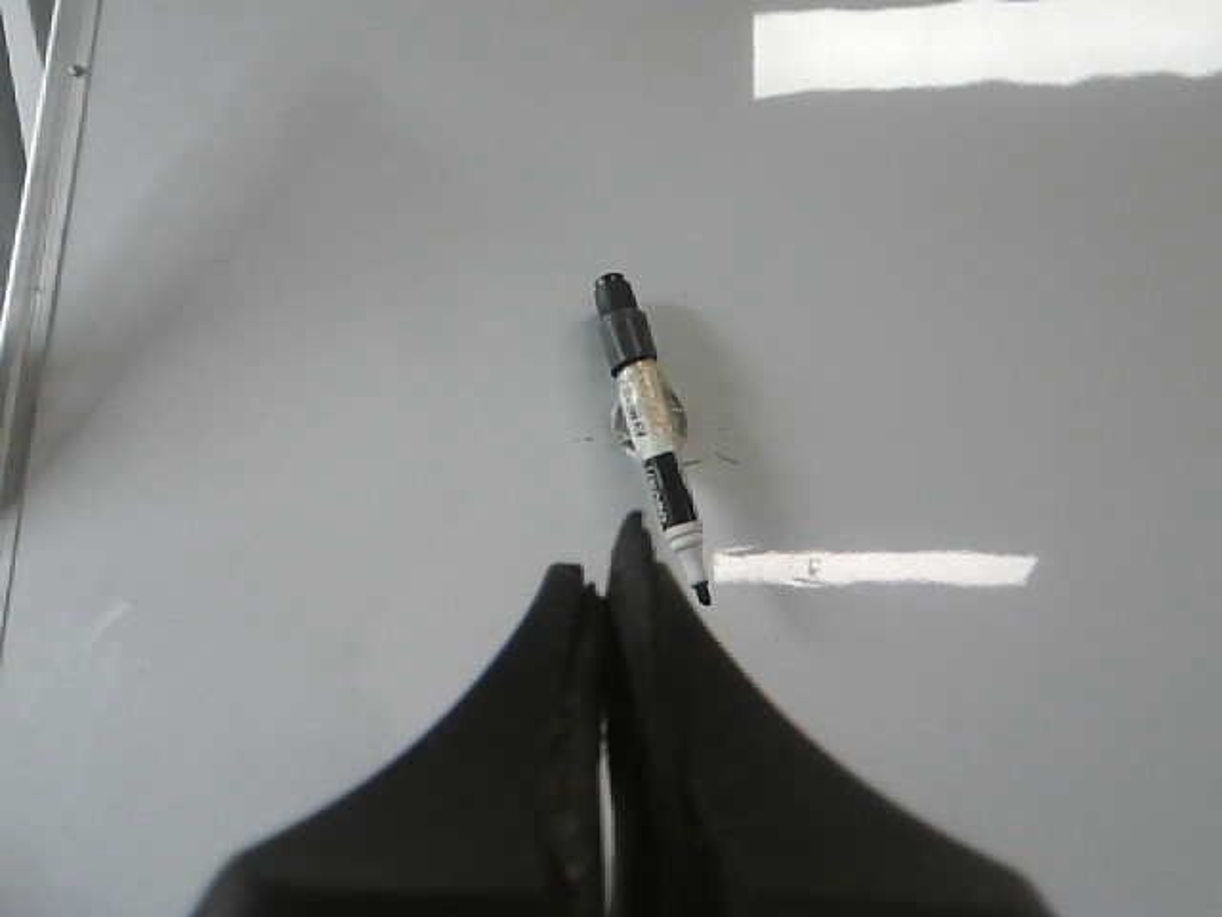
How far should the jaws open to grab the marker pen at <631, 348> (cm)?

Roughly 1.9 centimetres

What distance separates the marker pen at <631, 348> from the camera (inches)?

Roughly 14.4 inches

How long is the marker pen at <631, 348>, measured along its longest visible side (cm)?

Roughly 13.6 centimetres

